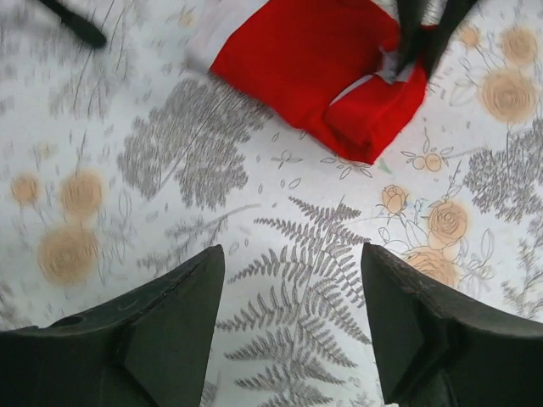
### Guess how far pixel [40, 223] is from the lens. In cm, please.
25.4

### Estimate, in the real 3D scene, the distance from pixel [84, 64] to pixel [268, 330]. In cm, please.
23.0

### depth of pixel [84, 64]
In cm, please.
27.4

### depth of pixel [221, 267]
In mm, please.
152

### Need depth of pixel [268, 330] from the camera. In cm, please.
23.4

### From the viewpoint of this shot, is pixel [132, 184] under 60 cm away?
yes

